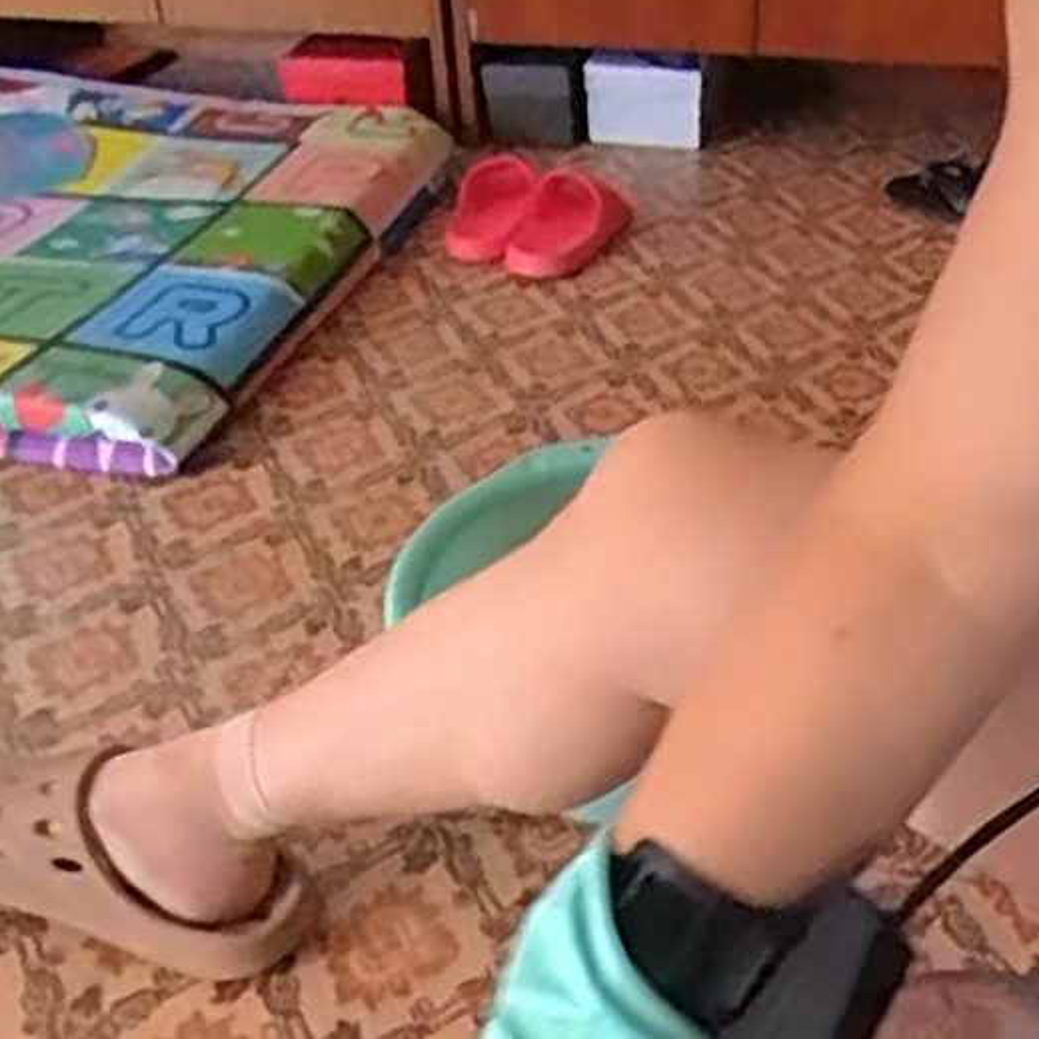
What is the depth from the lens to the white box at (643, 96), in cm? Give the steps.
Edge pixels: (585, 101), (702, 101)
Physical size across the line of sight ~ 15.6 cm
Size in pixels = 702 - 585 = 117 px
Focal length ~ 1350 px
Distance = focal length * physical size / size in pixels = 1350 * 15.6 / 117 = 180.0 cm
